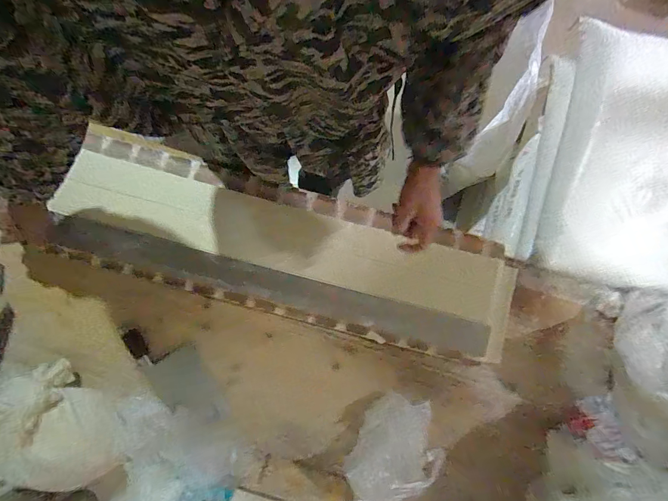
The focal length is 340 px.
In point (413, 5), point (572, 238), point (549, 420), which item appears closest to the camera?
point (413, 5)

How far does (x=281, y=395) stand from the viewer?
2.371 ft

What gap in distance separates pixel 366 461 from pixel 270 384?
244mm

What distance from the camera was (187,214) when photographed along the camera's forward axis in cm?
74.9

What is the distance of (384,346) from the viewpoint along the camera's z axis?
731mm

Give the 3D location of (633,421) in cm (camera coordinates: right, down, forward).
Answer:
(60.1, 34.4, 68.3)

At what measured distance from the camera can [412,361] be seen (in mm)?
734

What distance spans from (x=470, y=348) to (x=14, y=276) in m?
1.003

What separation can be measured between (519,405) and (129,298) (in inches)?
35.16

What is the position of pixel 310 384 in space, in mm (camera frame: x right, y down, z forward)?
(-50, 287, 728)

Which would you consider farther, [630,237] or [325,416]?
[630,237]

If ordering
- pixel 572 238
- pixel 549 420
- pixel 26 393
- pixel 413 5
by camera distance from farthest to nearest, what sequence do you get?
pixel 572 238 → pixel 549 420 → pixel 26 393 → pixel 413 5

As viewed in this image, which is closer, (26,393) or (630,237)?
(26,393)

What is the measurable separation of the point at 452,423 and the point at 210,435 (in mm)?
511

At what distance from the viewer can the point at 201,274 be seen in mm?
735

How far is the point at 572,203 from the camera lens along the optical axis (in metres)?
0.860

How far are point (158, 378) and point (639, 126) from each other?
1.269 metres

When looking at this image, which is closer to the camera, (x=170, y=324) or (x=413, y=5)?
(x=413, y=5)

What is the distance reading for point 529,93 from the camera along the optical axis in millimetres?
957

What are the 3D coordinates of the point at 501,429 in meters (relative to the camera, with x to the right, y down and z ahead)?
(0.370, 0.395, 0.752)

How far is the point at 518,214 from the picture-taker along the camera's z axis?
1.018 meters

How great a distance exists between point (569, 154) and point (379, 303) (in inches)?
25.40

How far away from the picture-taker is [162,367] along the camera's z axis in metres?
0.728
